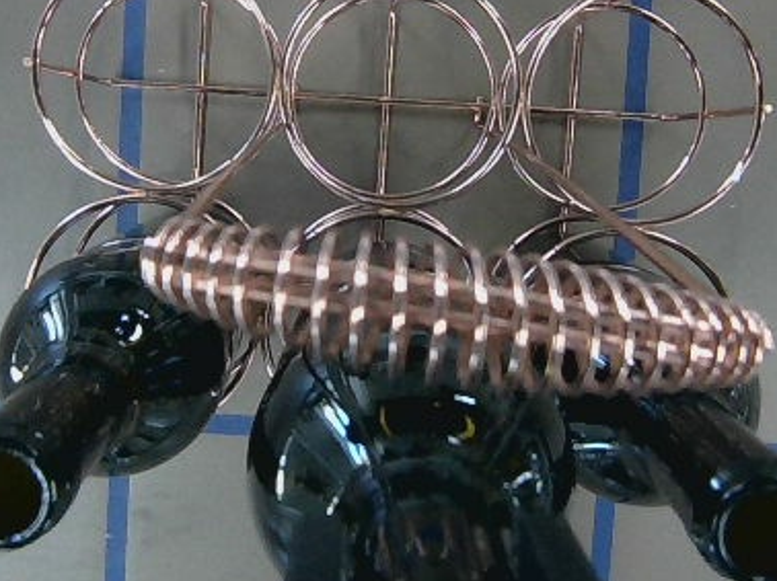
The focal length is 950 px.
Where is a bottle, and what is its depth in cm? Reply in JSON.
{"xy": [105, 372], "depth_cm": 25.0}
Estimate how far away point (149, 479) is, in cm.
46.5
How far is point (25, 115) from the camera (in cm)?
44.9
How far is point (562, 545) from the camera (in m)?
0.14
